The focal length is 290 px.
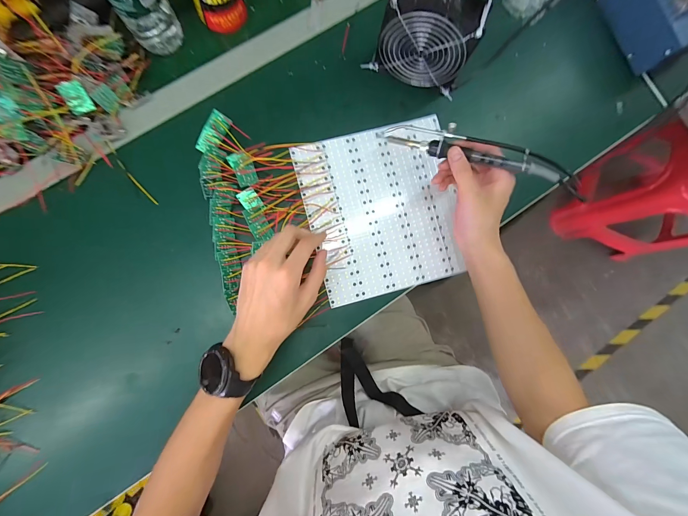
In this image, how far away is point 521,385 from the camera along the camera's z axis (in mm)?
386

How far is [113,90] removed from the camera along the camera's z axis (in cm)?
41.0

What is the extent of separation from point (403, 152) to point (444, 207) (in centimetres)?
10.4

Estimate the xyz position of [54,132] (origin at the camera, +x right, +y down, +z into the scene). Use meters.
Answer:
(-0.389, -0.170, 0.396)

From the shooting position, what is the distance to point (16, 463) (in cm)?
37.8

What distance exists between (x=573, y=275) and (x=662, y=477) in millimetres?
1197

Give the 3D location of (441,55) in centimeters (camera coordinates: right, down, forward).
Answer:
(12.9, -26.7, 38.8)

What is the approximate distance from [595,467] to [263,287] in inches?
14.55

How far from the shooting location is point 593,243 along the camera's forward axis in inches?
46.90

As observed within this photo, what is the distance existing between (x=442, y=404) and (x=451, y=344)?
2.519 ft

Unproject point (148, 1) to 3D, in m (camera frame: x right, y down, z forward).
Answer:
(-0.241, -0.317, 0.362)

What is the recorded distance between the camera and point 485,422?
0.37 meters

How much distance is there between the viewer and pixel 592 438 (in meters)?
0.31

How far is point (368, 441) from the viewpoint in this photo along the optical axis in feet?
1.19

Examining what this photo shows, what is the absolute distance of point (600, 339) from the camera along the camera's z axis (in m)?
1.27

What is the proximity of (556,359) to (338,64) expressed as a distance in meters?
0.51

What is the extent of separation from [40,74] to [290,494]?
0.60m

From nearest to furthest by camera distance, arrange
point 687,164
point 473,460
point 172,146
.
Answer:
point 473,460, point 172,146, point 687,164

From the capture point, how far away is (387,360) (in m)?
0.54

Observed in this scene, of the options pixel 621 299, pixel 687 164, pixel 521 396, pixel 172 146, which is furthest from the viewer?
pixel 621 299

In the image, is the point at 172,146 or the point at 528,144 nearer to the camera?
the point at 172,146

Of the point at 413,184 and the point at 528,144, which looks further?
the point at 528,144

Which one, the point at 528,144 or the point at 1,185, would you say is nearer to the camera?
the point at 1,185
